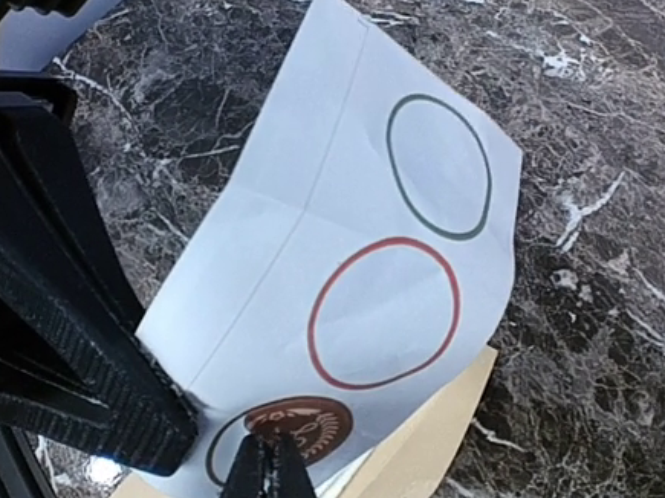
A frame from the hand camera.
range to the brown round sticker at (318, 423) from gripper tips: 0.5 inches.
